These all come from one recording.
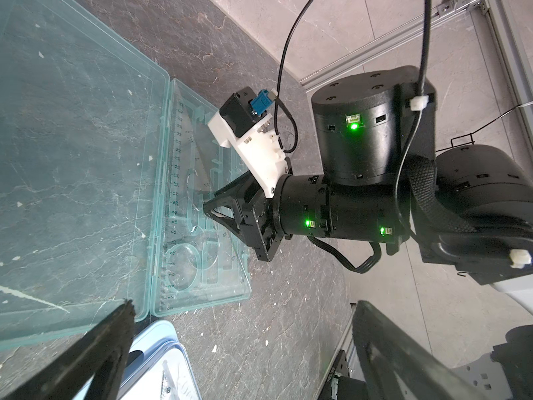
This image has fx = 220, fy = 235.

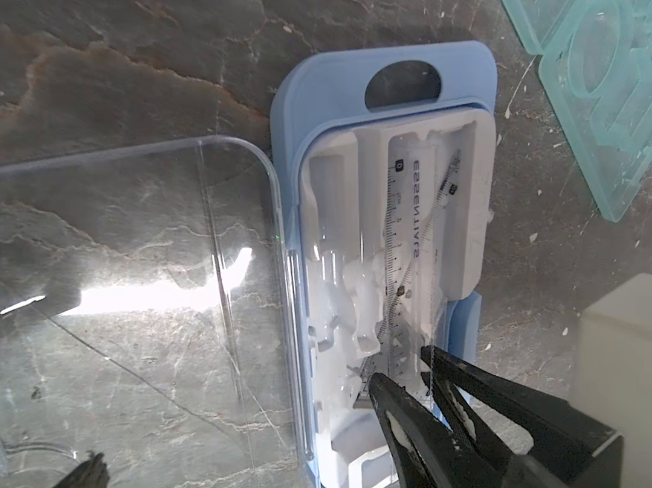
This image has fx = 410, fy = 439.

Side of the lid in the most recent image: left.
